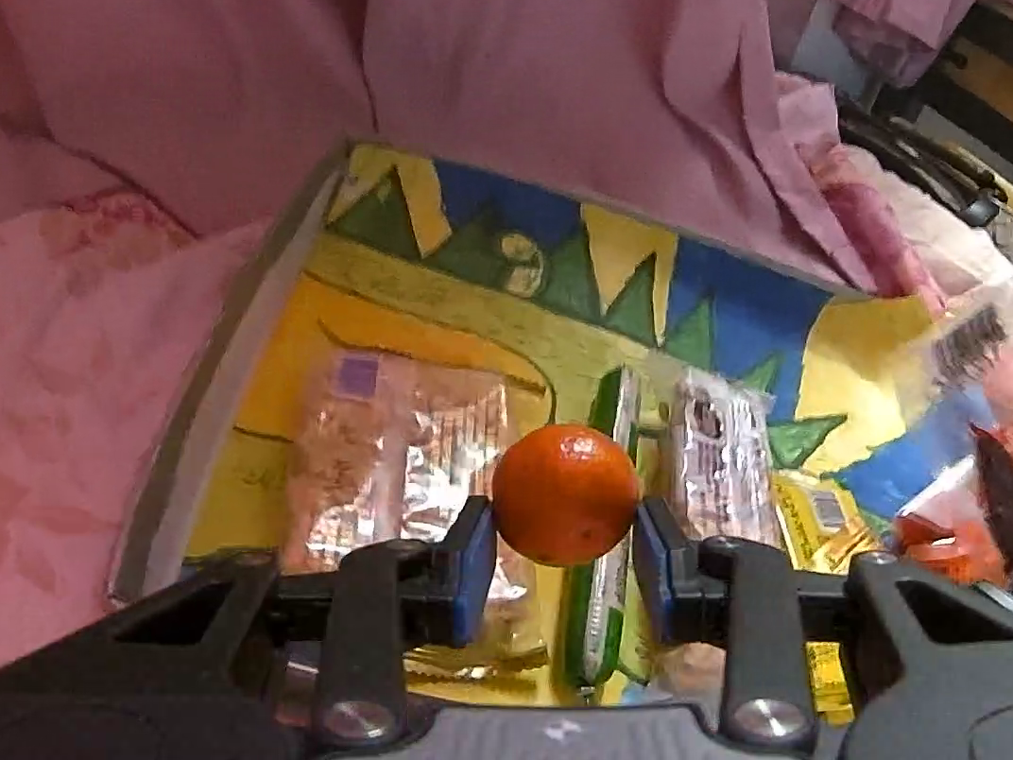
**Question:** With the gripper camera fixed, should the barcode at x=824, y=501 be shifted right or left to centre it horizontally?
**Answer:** left

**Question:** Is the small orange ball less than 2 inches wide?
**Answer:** yes

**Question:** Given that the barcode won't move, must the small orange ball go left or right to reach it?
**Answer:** right

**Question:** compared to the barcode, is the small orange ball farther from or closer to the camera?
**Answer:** closer

